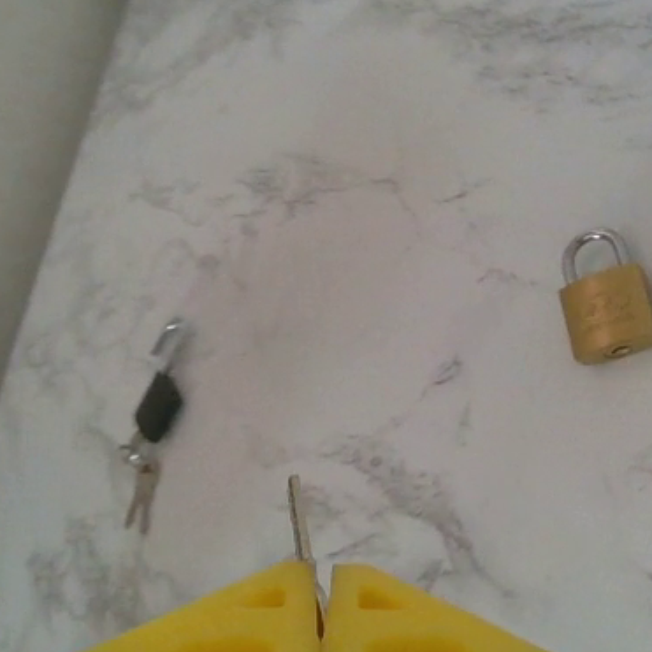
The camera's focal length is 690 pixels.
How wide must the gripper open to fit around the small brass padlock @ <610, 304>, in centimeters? 2.5 centimeters
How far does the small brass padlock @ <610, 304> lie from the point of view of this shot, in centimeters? 20.1 centimeters
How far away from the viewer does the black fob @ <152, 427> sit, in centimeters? 36.4 centimeters
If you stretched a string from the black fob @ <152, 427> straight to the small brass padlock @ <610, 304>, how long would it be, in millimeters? 244 millimeters
